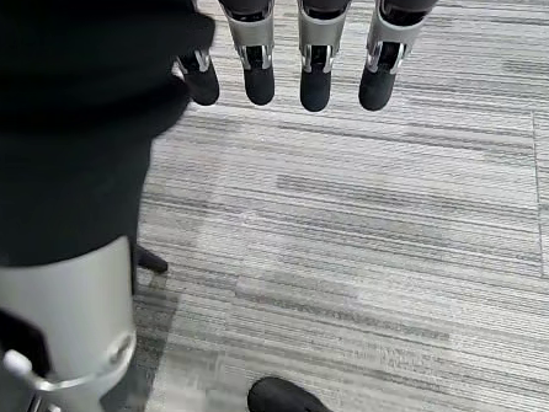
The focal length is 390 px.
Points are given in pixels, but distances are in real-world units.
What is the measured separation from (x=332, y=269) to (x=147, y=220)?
1.126ft

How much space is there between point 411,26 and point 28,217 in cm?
11.5

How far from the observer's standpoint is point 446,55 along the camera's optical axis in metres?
0.74

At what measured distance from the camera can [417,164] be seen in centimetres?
66.5

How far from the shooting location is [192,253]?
2.190 feet

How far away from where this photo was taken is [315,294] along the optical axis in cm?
60.4

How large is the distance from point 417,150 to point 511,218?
0.18 m

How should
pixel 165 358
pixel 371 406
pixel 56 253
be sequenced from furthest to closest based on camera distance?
pixel 165 358 > pixel 371 406 > pixel 56 253

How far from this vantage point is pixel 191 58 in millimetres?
133

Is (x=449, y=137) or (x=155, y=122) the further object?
(x=449, y=137)

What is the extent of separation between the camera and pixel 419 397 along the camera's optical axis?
1.734 ft

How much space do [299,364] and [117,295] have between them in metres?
0.54

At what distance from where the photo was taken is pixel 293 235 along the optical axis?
650mm

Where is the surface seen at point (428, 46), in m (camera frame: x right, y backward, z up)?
(0.308, -0.761, 0.319)

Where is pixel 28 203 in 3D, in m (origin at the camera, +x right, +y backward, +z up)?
(-0.036, -0.058, 0.000)

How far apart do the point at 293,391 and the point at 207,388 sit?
5.09 inches

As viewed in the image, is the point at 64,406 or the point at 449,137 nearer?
the point at 64,406

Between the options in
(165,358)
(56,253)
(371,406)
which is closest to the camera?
(56,253)

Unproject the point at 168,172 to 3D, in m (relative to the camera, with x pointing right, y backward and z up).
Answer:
(-0.202, -0.744, 0.063)

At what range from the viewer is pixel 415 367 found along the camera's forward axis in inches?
21.37

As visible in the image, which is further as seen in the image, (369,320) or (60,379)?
(369,320)

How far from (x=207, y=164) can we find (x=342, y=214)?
0.895ft

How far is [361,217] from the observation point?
0.64 meters
